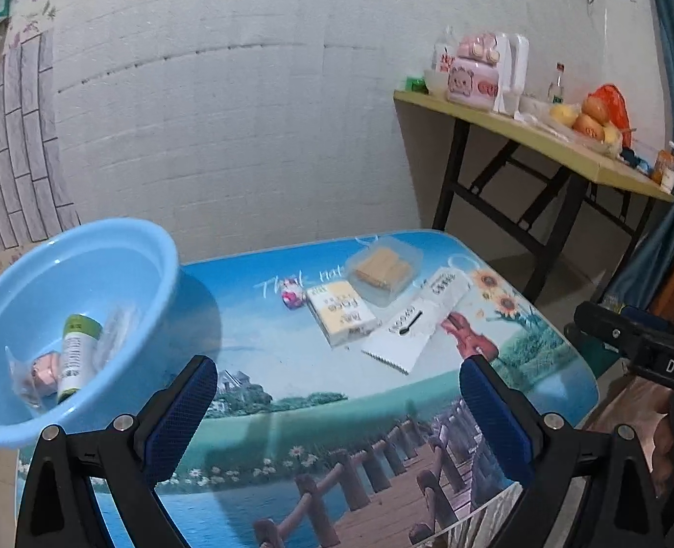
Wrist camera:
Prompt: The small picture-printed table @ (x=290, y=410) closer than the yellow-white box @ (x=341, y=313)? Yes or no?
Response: yes

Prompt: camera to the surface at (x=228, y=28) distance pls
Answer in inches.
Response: About 18.7 in.

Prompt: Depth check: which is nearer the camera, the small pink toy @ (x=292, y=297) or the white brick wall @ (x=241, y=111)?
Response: The small pink toy is in front.

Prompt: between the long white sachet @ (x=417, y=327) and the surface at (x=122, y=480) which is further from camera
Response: The long white sachet @ (x=417, y=327), I'd say.

